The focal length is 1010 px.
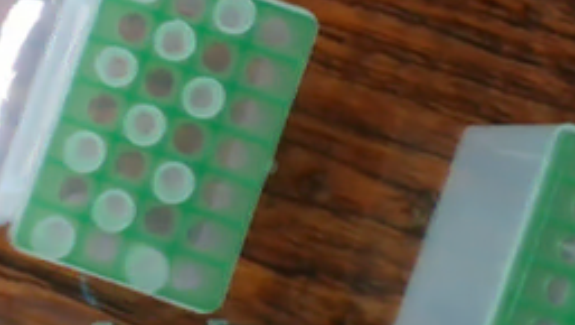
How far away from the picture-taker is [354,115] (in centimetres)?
53.9

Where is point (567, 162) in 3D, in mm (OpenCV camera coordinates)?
(109, -1, 416)

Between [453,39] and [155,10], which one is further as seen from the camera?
[453,39]

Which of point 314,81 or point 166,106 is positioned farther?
point 314,81

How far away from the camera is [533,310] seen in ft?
1.374

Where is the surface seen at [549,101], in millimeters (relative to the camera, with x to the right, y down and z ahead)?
(137, -33, 552)

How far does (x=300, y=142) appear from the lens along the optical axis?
536 millimetres

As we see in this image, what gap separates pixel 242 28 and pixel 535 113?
22.3cm

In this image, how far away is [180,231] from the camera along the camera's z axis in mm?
393

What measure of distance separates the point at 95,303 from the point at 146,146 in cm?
16.8

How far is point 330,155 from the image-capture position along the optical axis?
538mm

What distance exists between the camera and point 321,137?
21.15 inches

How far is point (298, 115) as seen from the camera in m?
0.535

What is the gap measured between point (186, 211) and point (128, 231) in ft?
0.078

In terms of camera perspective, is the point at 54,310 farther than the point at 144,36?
Yes

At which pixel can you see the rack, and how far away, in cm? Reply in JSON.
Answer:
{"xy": [166, 135], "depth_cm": 38.8}

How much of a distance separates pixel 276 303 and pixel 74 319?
105 mm

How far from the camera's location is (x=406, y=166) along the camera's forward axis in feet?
1.785
